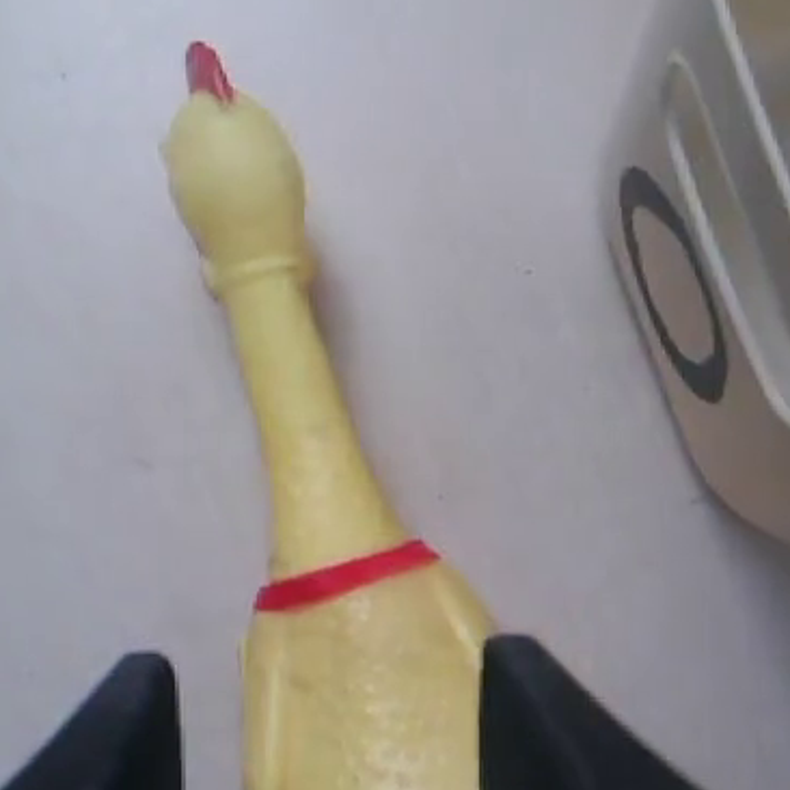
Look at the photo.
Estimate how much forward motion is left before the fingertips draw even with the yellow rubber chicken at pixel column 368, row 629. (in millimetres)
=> 116 mm.
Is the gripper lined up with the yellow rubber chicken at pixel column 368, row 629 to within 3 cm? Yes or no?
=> No.
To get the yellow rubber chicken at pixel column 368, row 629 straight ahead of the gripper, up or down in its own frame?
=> Down.
